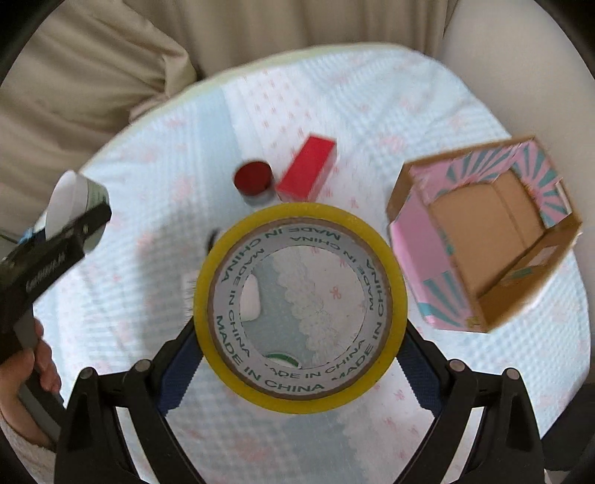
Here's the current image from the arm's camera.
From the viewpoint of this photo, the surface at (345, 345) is 241 millimetres away.
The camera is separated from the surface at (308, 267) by 274 millimetres.
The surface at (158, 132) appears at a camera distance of 385 millimetres.
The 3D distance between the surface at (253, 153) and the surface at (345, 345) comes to 304 millimetres.
